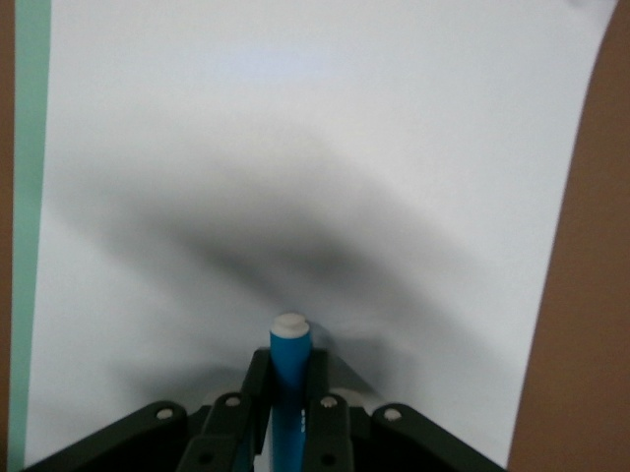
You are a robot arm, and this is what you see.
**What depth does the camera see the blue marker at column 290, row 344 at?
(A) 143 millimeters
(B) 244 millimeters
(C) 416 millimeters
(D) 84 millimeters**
A

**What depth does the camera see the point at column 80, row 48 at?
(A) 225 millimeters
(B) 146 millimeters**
B

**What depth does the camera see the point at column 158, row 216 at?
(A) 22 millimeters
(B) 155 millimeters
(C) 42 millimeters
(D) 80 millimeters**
B

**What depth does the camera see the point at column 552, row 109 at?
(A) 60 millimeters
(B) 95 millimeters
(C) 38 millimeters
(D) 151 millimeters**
D

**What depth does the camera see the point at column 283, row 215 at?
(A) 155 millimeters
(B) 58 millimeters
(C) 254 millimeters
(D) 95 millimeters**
A

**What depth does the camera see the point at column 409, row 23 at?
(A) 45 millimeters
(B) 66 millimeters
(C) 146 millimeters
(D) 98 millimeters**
C

